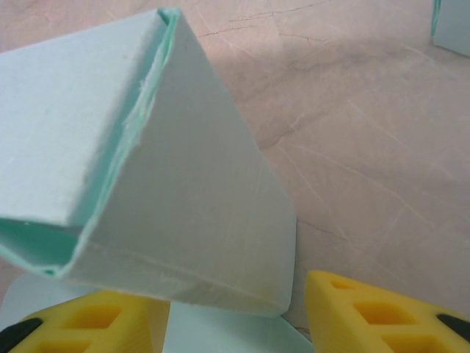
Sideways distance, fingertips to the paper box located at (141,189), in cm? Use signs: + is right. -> -1.5
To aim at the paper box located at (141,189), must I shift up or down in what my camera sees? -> up
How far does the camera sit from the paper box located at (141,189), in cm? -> 4.5
